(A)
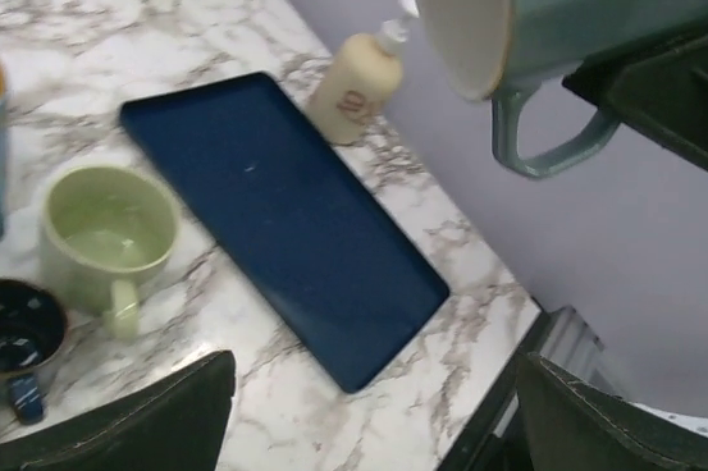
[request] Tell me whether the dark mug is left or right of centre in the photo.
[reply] Left
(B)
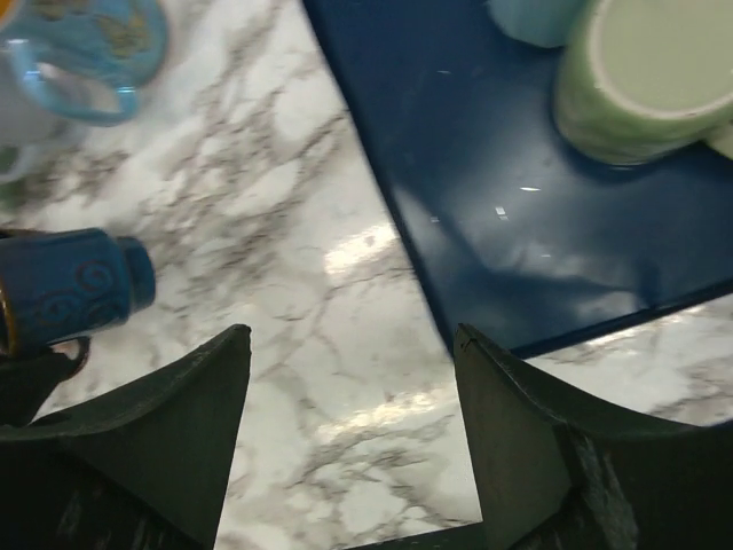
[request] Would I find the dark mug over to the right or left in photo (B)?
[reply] Left
